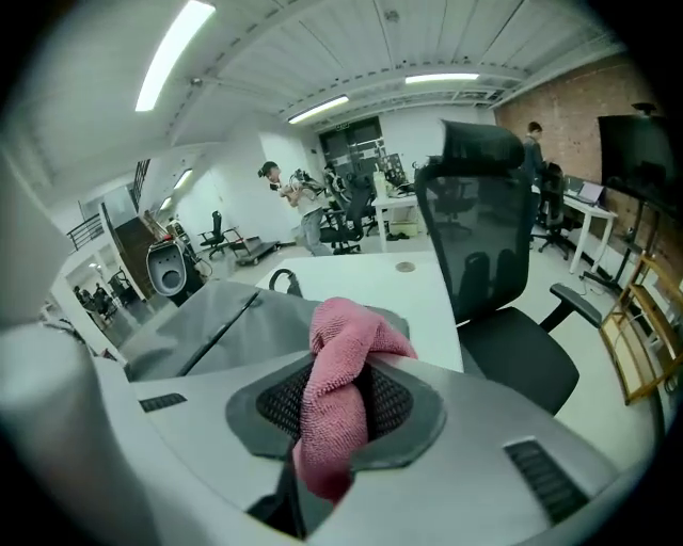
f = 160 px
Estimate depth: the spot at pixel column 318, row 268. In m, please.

About 0.581 m from the camera.

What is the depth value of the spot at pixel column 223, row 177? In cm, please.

314.0 cm or so.

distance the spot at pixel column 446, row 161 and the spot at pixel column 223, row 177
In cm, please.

My estimate is 456.4 cm.

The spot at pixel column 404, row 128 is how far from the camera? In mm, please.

Close to 3348 mm.

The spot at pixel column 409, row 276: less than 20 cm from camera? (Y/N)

N

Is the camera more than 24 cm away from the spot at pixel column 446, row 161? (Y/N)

Y

